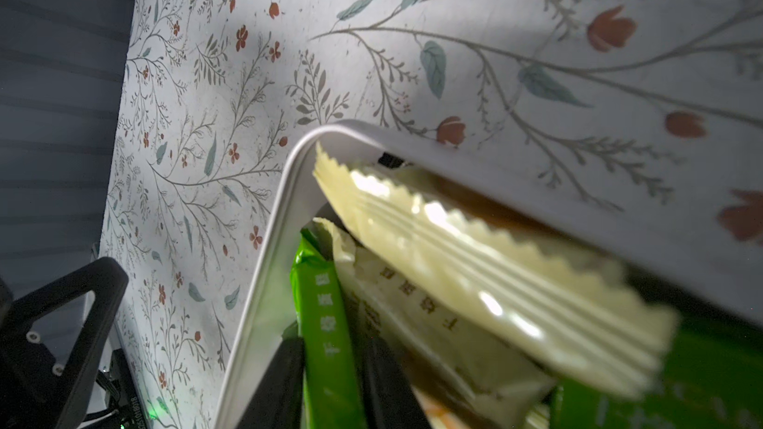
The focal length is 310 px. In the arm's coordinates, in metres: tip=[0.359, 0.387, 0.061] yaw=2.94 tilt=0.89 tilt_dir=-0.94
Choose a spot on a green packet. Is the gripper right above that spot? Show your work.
Green packet: pixel (325, 338)
Spot straight below the gripper: (417, 312)
Offset right in the picture ~ 0.003 m
Offset up in the picture ~ 0.008 m (as if seen from straight overhead; perspective puts the point's pixel below the landing spot)
Picture right, in the arm's axes = (cos(yaw), sin(yaw)) = (cos(2.94), sin(2.94)) = (-0.980, 0.200)
Picture up, in the arm's axes = (-sin(yaw), cos(yaw)) = (-0.200, -0.980)
Move = offset right * picture right + offset up * picture up = 0.003 * (-0.980, 0.200) + 0.008 * (-0.200, -0.980) = (-0.005, -0.007) m
Goal = tip + move = (0.359, 0.387) + (-0.005, -0.007) = (0.354, 0.380) m
Distance to move = sqrt((-0.005)**2 + (-0.007)**2) = 0.009 m
Lined up (within 0.02 m)? 0.009 < 0.02, so yes
